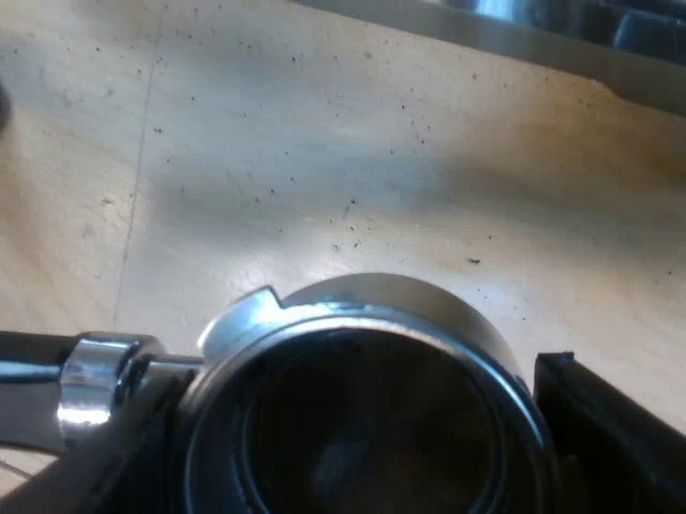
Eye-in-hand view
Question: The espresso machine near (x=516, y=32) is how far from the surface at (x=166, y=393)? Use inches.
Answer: 6.5

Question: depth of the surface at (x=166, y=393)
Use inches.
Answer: 3.8

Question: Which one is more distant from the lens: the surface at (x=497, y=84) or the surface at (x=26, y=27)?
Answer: surface at (x=26, y=27)

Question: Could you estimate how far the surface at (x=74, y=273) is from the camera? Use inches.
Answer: 11.6

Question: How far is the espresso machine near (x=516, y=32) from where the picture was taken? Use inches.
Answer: 8.2

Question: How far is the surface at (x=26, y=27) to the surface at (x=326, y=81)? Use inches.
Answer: 5.3

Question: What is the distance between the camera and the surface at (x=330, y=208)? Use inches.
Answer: 10.3

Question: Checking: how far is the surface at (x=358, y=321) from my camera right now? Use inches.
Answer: 3.8

